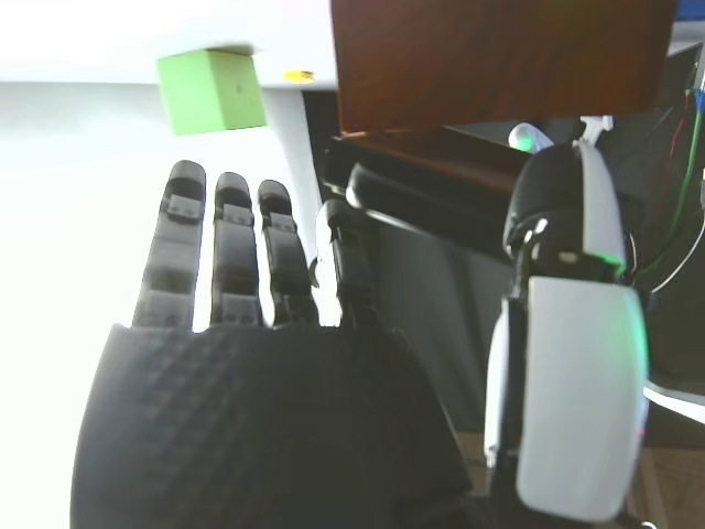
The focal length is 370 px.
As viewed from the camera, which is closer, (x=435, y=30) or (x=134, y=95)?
(x=435, y=30)

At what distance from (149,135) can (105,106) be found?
2.30 inches

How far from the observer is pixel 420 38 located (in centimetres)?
15.6

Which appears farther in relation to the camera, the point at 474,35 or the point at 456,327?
the point at 456,327

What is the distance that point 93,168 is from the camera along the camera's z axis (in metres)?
0.427

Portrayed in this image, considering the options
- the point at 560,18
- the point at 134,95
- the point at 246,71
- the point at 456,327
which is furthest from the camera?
the point at 456,327

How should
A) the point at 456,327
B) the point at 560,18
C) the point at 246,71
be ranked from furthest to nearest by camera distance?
the point at 456,327 → the point at 246,71 → the point at 560,18

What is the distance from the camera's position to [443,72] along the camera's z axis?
16.1 centimetres

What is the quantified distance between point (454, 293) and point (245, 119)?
66.8 centimetres

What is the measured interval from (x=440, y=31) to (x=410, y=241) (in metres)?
0.730

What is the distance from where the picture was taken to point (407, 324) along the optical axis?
93.8cm

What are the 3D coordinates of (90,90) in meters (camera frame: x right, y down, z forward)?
(-0.309, -0.226, 0.402)

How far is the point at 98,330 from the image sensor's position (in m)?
0.472

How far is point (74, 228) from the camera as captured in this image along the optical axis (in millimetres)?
427

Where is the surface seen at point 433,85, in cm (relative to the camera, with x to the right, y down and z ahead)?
(3.1, -9.2, 16.4)

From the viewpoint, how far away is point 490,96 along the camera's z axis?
0.161 meters

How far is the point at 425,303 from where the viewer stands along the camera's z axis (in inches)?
35.83

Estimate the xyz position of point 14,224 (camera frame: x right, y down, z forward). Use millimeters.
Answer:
(-377, -72, 382)

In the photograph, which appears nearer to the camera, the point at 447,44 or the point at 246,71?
the point at 447,44

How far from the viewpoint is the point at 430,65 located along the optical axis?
6.32 inches

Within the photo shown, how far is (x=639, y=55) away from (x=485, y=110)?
6.3cm

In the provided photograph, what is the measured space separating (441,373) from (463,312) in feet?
0.570

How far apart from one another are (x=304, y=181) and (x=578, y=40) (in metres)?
0.644
